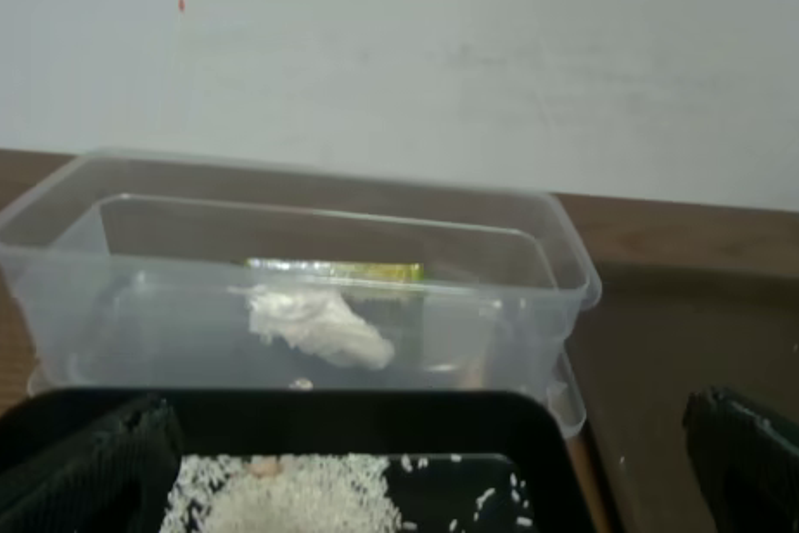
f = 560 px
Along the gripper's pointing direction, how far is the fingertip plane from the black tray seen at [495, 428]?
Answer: approx. 157 millimeters
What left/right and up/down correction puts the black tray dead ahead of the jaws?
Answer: 38 millimeters right, 165 millimeters down
